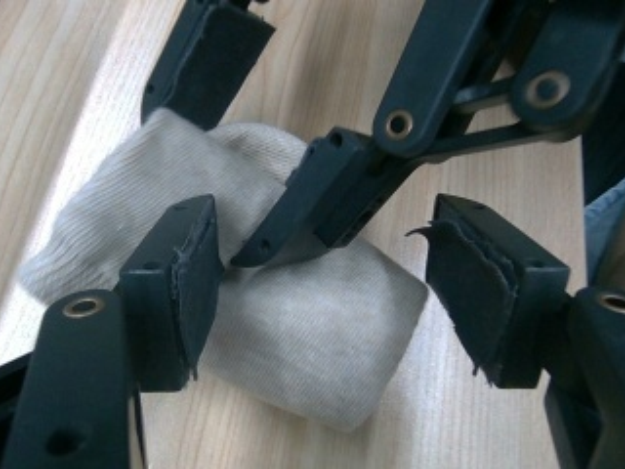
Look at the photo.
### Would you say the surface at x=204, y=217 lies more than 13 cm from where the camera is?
No.

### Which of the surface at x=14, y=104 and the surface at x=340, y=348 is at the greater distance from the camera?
surface at x=14, y=104

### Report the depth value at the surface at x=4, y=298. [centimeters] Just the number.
12.0

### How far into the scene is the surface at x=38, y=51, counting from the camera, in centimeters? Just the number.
14.7

